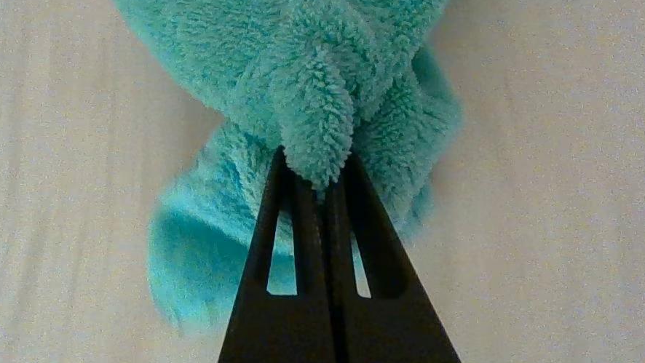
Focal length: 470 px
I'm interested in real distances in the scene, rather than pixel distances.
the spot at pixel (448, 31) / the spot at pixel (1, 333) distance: 19.4cm.
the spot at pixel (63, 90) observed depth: 18.5cm.
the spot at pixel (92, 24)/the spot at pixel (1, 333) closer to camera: The spot at pixel (1, 333).
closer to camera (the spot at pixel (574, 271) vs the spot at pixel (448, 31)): The spot at pixel (574, 271).
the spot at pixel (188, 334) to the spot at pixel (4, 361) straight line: 6.9cm.
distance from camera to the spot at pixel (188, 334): 15.2cm.
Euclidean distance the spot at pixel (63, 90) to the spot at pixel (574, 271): 19.6cm.
